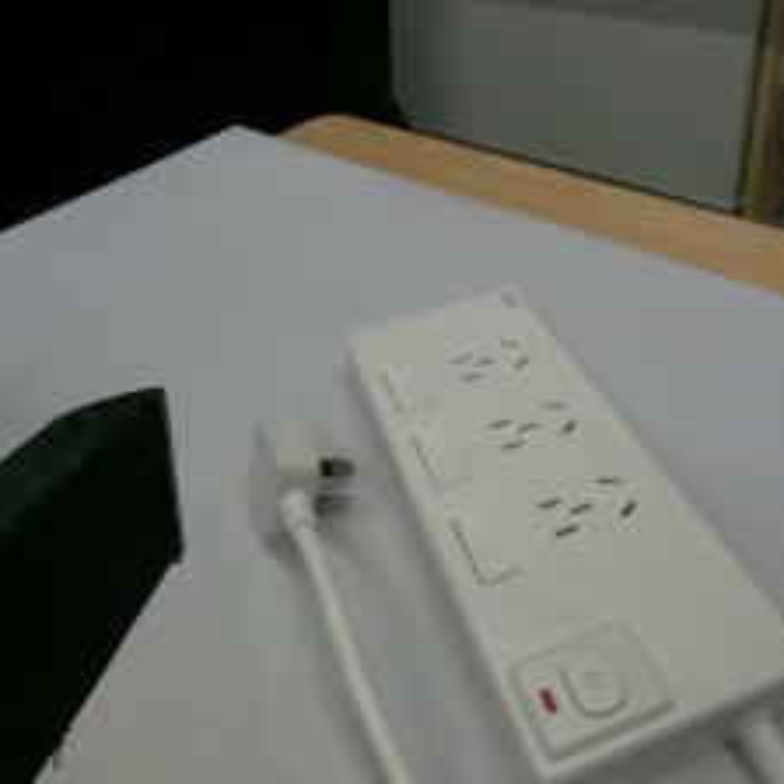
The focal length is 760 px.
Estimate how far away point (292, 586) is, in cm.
27.5
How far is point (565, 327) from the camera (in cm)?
37.9
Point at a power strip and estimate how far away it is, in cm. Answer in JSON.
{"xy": [635, 649], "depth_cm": 21.6}
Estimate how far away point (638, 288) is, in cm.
39.8
